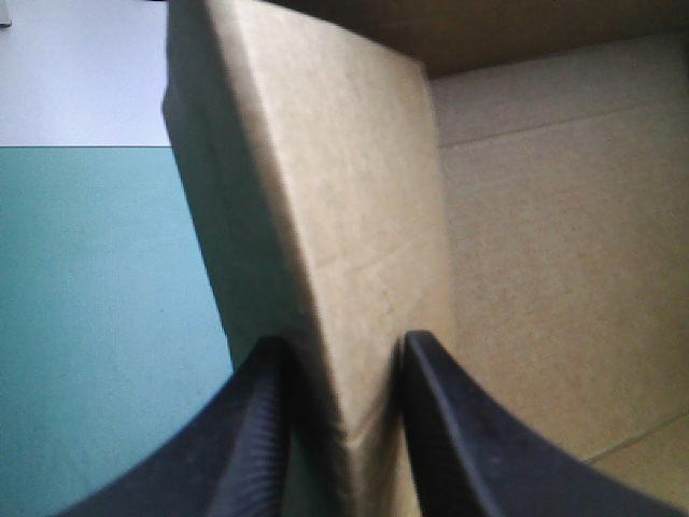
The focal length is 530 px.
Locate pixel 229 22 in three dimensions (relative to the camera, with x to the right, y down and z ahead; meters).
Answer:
(-0.018, -0.035, 0.089)

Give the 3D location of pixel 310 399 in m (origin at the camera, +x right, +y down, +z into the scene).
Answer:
(-0.006, 0.033, 0.104)

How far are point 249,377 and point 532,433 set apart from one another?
1.88 inches

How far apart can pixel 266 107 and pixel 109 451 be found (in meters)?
0.325

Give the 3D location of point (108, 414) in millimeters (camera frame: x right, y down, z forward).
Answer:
(-152, 120, 354)

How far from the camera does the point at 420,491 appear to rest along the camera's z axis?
0.104 metres

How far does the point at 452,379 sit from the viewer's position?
0.092m

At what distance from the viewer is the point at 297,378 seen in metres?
0.107

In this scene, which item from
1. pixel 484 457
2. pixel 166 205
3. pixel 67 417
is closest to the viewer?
pixel 484 457

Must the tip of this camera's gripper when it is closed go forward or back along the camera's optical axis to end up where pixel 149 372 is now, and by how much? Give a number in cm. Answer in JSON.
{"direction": "forward", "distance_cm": 25.9}

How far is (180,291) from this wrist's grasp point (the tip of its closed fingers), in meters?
0.331

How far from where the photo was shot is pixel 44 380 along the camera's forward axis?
0.353 meters

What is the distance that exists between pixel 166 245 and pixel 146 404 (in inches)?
5.38

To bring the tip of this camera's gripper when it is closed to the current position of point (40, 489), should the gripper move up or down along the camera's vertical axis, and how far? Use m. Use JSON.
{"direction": "down", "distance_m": 0.120}

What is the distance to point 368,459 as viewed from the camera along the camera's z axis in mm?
105

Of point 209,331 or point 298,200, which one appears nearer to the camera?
point 298,200

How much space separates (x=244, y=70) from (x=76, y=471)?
32.8 cm

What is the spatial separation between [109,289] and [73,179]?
0.119m

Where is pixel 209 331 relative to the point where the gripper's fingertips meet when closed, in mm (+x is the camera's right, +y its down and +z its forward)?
(-102, 45, 293)

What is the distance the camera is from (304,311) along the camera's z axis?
0.097m

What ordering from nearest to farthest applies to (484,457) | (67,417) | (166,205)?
1. (484,457)
2. (67,417)
3. (166,205)

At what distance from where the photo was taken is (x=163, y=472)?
69mm

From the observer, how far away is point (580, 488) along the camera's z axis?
6.2 centimetres

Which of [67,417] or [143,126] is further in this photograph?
[143,126]

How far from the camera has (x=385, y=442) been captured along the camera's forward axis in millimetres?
113

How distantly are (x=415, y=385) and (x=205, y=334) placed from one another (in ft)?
1.094

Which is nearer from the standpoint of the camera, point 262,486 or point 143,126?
point 262,486
